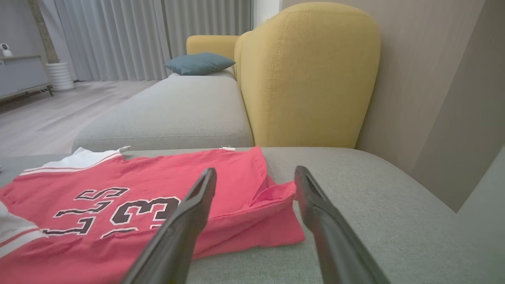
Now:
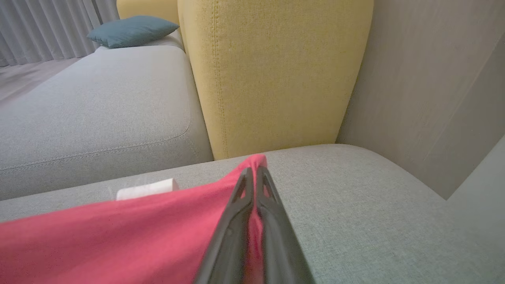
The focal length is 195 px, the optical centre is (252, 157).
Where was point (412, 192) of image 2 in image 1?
[393, 173]
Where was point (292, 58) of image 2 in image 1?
[320, 86]
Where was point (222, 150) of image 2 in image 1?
[265, 145]
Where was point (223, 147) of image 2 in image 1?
[266, 143]
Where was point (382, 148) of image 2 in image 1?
[386, 156]
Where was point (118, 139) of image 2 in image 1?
[198, 130]
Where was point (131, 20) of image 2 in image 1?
[199, 56]
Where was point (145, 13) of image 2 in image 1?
[207, 50]
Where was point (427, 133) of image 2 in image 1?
[415, 142]
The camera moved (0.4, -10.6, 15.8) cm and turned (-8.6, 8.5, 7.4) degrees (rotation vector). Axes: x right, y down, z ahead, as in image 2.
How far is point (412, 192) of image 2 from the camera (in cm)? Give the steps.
Match in image 1: (393, 173)
Lens distortion: small
Corrected for the turn = (393, 173) rotated by (8.6, -8.5, -7.4) degrees = (353, 129)
Shift in y = 129 - 192 = -63 px
Pixels from centre = 129 - 157 = -28 px
Depth = (focal length * move down - pixels from centre * move ahead) / shift = (195 * (-10.6) - (-28) * 15.8) / (-63) = (-2067 - (-442.4)) / (-63) = -1624.6 / (-63) = 25.8 cm
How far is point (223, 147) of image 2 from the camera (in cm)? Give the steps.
Match in image 1: (266, 143)
Lens distortion: small
Corrected for the turn = (266, 143) rotated by (8.6, -8.5, -7.4) degrees = (233, 113)
Shift in y = 113 - 147 = -34 px
Pixels from centre = 113 - 157 = -44 px
Depth = (focal length * move down - pixels from centre * move ahead) / shift = (195 * (-10.6) - (-44) * 15.8) / (-34) = (-2067 - (-695.2)) / (-34) = -1371.8 / (-34) = 40.3 cm
